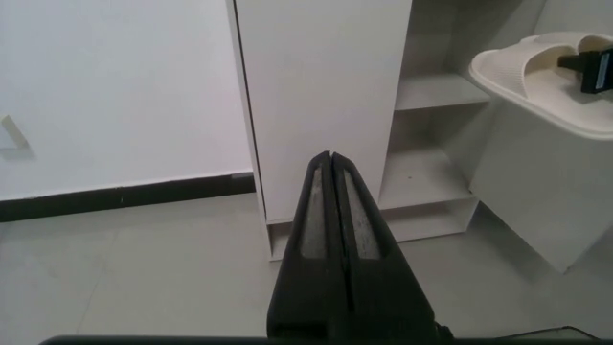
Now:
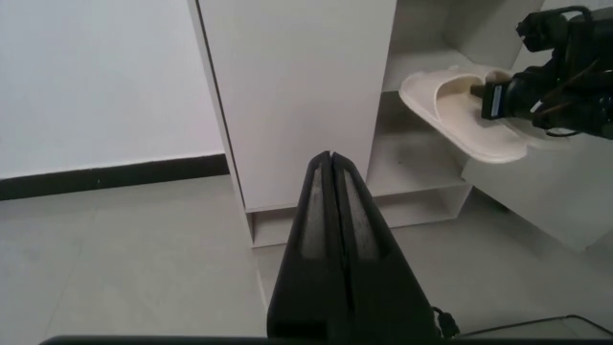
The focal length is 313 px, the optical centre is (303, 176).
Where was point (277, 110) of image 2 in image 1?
[302, 127]
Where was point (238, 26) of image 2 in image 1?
[272, 53]
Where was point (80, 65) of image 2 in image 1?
[117, 91]
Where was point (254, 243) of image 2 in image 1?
[272, 256]
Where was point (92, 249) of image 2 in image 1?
[117, 263]
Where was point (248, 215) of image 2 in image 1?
[268, 227]
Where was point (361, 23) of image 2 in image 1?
[377, 50]
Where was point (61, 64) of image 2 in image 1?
[100, 90]
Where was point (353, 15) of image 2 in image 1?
[371, 43]
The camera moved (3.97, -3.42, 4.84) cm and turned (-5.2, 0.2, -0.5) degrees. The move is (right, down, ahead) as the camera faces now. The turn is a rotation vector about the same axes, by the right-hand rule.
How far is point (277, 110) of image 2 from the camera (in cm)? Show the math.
Same point in image 1: (302, 127)
Lens distortion: small
With the camera's turn undone = (302, 127) rotated by (5.2, -0.2, 0.5) degrees = (301, 97)
Disparity in x = 301 − 277 = 24 px
Pixels from centre = 301 − 303 = -2 px
Depth = (focal length × move right − pixels from centre × move ahead) ÷ disparity = (313 × 3.97 − (-2) × 4.84) ÷ 24 = (1242.61 − (-9.68)) ÷ 24 = 1252.29 ÷ 24 = 52.2 cm
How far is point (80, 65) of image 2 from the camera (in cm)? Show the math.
Same point in image 1: (117, 91)
Lens distortion: small
With the camera's turn undone = (117, 91) rotated by (5.2, -0.2, 0.5) degrees = (111, 58)
Disparity in x = 111 − 80 = 31 px
Pixels from centre = 111 − 303 = -192 px
Depth = (focal length × move right − pixels from centre × move ahead) ÷ disparity = (313 × 3.97 − (-192) × 4.84) ÷ 31 = (1242.61 − (-929.28)) ÷ 31 = 2171.89 ÷ 31 = 70.1 cm
